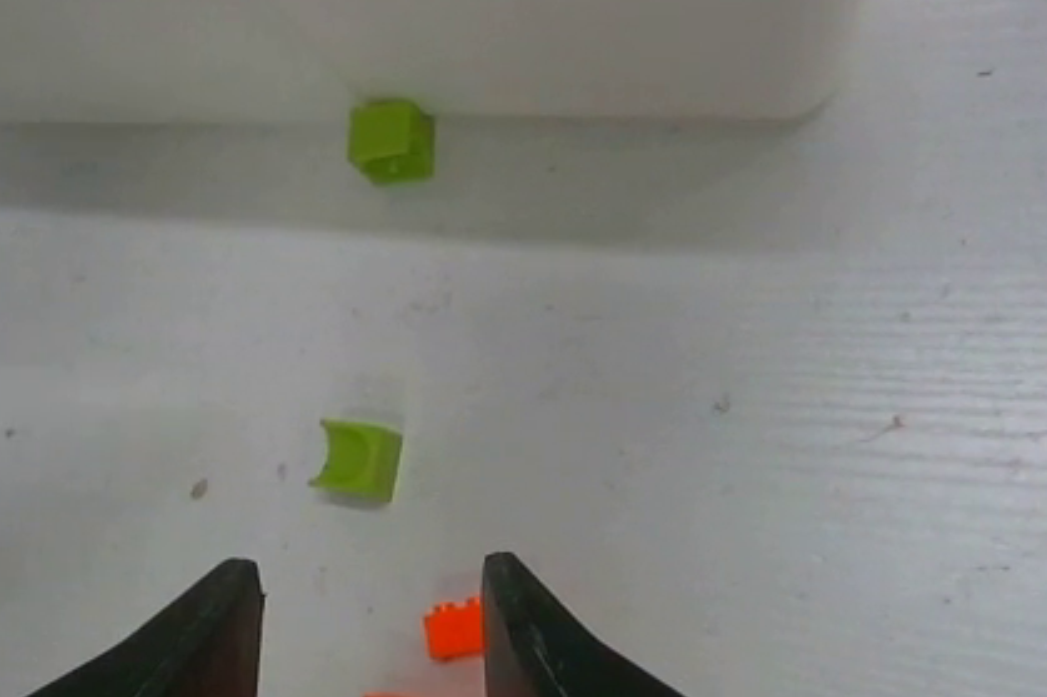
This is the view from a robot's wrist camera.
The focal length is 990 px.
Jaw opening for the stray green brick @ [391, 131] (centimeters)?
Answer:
2 cm
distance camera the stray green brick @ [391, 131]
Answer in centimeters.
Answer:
23 cm
